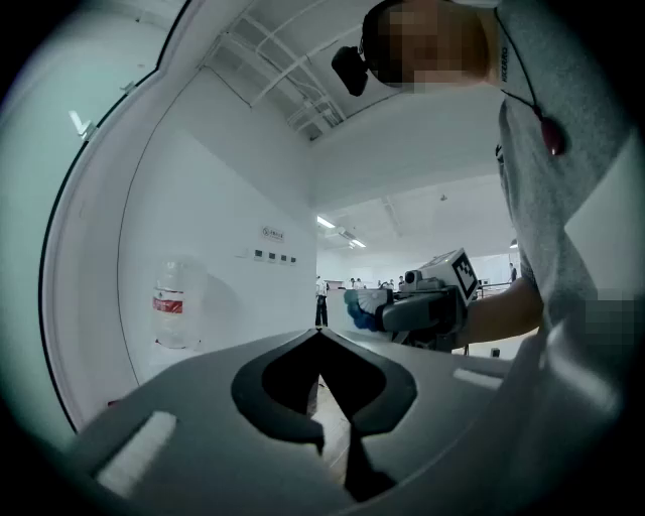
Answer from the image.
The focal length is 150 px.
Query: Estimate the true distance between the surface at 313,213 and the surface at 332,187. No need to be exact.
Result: About 0.35 meters, straight-line.
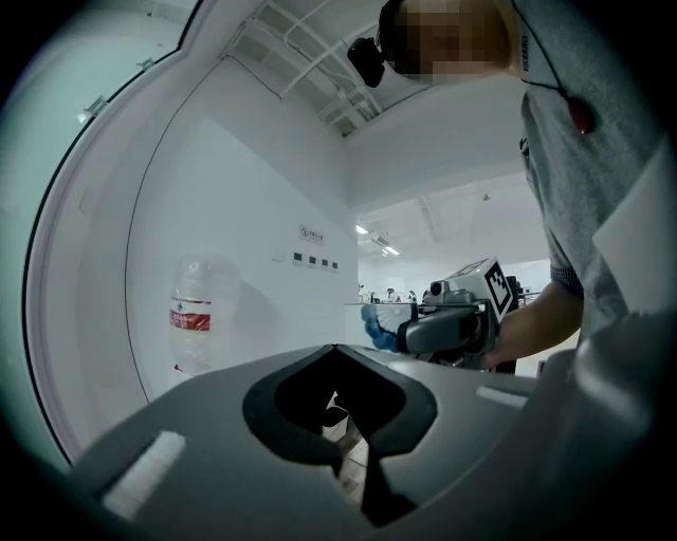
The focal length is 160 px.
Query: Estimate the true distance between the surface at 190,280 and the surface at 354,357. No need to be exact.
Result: About 0.59 meters, straight-line.
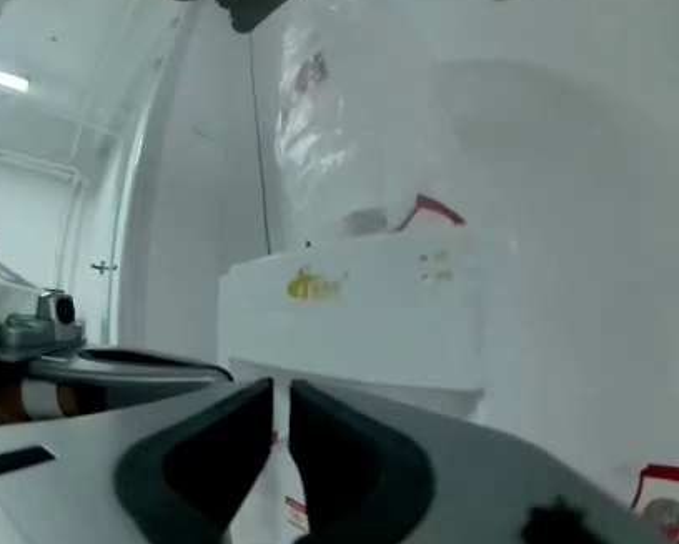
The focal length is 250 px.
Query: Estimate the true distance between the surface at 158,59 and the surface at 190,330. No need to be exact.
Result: About 1.07 meters, straight-line.
